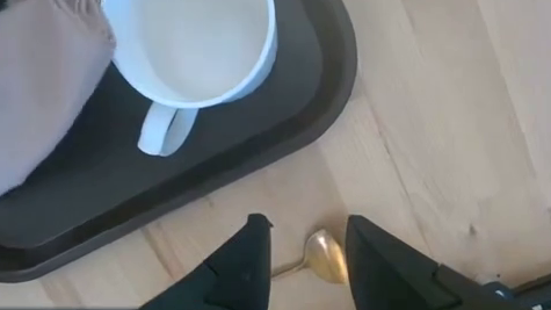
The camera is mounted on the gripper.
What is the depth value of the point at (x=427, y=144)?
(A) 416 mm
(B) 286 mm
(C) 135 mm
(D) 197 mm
B
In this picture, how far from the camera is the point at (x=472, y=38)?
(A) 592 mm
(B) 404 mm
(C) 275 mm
C
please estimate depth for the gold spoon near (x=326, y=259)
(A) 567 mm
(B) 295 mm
B
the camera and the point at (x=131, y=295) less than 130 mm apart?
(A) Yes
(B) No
B
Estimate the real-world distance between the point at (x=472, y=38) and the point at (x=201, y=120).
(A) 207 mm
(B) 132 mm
A
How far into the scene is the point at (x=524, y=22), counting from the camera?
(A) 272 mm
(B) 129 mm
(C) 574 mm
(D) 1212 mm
A
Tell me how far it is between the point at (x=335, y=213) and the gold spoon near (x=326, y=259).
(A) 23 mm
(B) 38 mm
B
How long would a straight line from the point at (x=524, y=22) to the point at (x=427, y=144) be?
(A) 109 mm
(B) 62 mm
A
